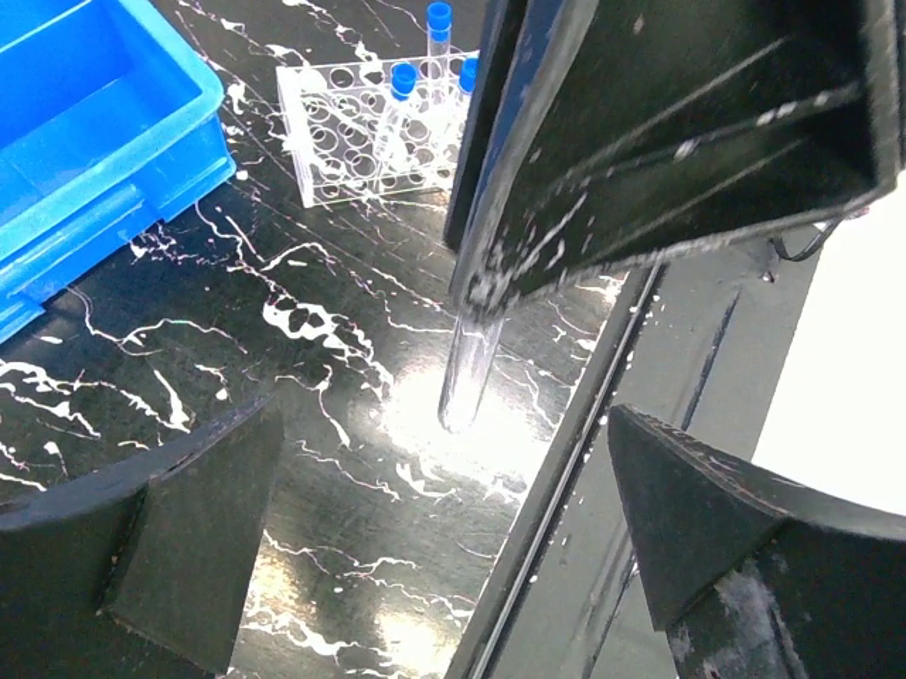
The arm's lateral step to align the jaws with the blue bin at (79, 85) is 8.4 in left.
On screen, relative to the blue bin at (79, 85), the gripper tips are lower.
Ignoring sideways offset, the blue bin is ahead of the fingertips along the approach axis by 9.1 in.
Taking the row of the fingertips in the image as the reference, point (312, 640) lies below it.
